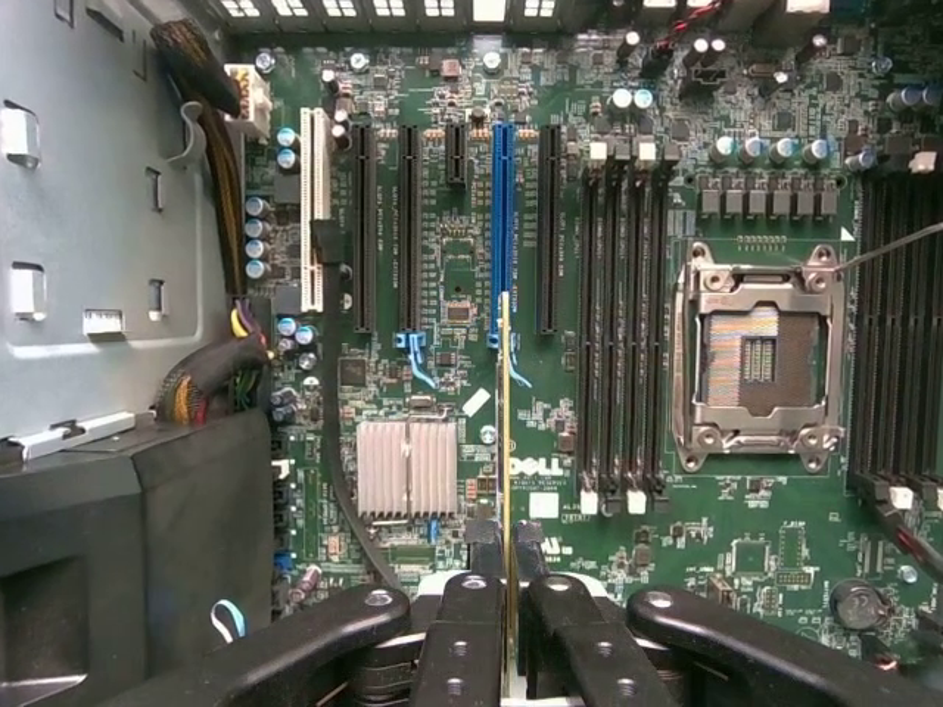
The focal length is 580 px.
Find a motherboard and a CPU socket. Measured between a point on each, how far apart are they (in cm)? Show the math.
Motherboard: at (725, 394), depth ≈ 26.1 cm
CPU socket: at (758, 327), depth ≈ 25.9 cm
Difference in the image plane ≈ 3.3 cm
Depth difference = 26.1 - 25.9 = 0.2 cm
Total distance = √(difference in the image plane² + depth difference²) = √(3.3² + 0.2²) = 3.3 cm
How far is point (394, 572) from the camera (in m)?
0.268
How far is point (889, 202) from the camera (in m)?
0.254
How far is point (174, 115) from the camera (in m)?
0.215
